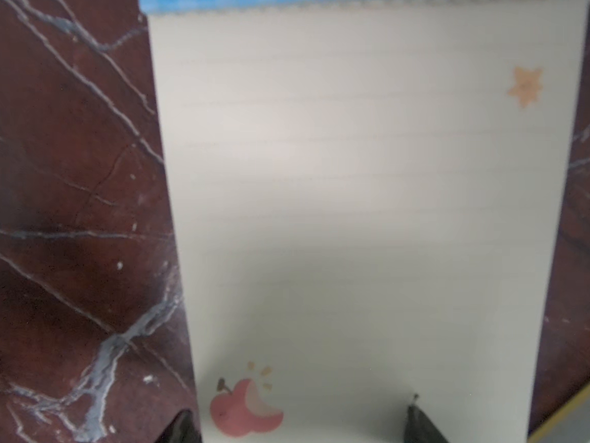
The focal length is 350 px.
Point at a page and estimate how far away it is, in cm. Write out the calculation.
Pixel: (368, 129)
Opposite edges: (181, 267), (554, 242)
Apparent span = √((554 - 181)² + (267 - 242)²) = 374 px
Actual span ≈ 9.1 cm
Depth = focal length · actual span / apparent span = 350 · 9.1 / 374 = 8.5 cm
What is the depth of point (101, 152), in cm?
9.5
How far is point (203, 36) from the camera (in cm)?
7.4
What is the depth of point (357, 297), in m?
0.089
